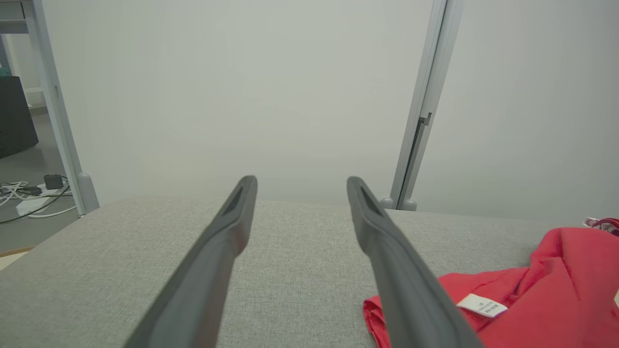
(1) Depth of pixel (95, 56) from the viewer?
Solution: 585 mm.
(2) Which is at a greater distance from the camera, the floor at (46, 227) or pixel (184, 278)?
Solution: The floor at (46, 227).
(3) From where this photo was taken, how far away is pixel (91, 298)?
Solution: 220 mm.
(4) What's the z-distance of pixel (303, 65) from the camera?
Solution: 584 mm.
(5) Pixel (91, 298) and the floor at (46, 227): distance?
Solution: 972 mm.
(6) Please tell me the depth of pixel (368, 325) as seen from the camera.
Solution: 211 mm.
(7) Which is the more distant of pixel (62, 305) and pixel (483, 33)?
Solution: Pixel (483, 33).
